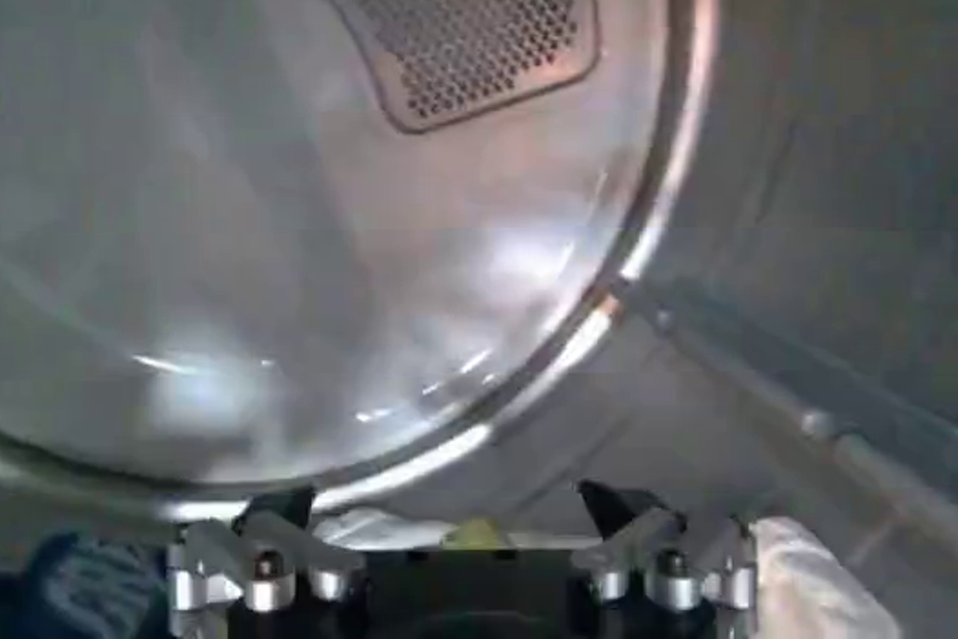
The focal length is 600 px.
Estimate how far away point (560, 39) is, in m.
0.424
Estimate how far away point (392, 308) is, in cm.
49.5
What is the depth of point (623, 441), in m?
0.428
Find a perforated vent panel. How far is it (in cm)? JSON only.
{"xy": [468, 33], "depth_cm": 41.6}
